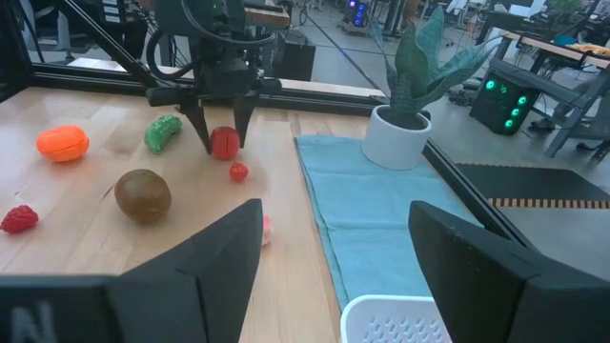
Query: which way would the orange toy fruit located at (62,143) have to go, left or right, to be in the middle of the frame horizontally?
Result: Right.
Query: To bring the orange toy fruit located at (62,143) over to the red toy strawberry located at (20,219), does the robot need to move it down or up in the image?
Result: Down.
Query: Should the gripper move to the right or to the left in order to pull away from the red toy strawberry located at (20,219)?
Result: Right.
